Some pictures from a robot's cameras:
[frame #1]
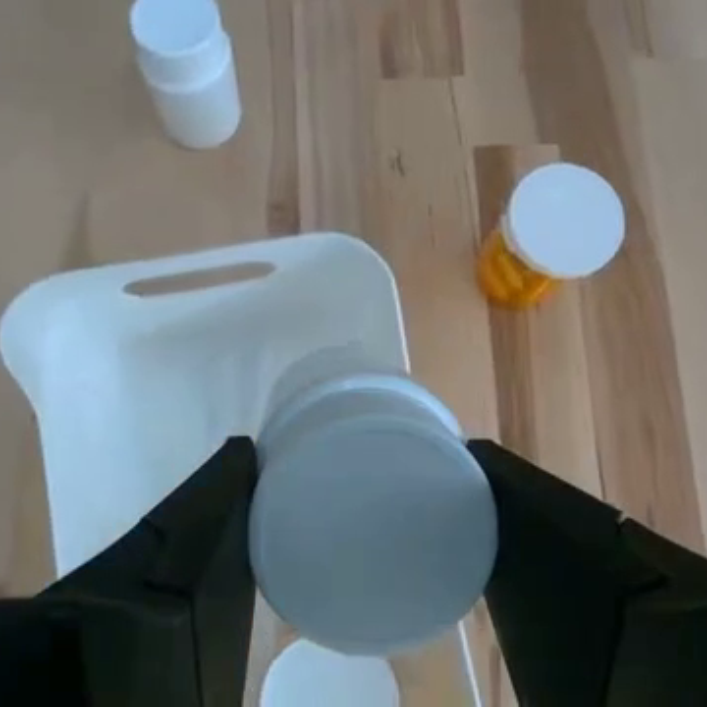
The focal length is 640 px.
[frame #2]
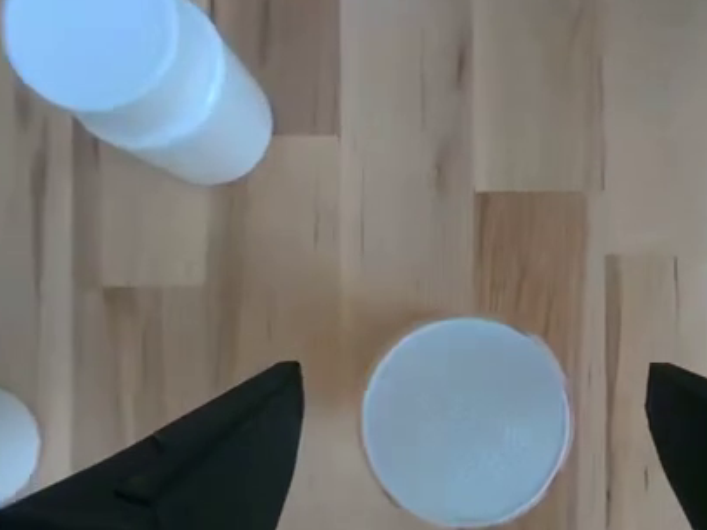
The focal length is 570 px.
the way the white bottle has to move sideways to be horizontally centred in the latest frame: right.
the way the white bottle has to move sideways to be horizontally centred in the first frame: right.
